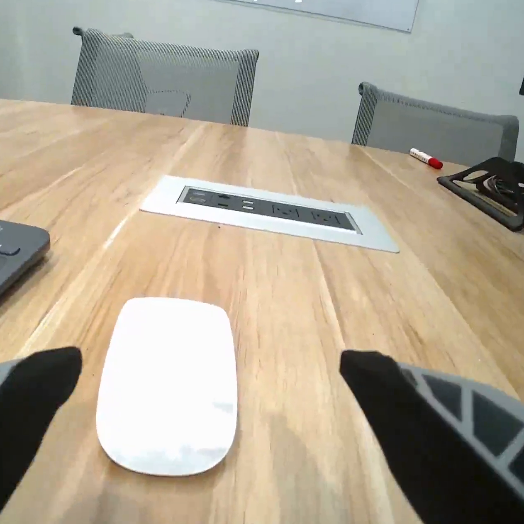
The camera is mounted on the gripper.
Before the grasp: does the white mouse @ [169, 376] fit within a 4 centimeters grip aperture? Reply YES or NO.
NO
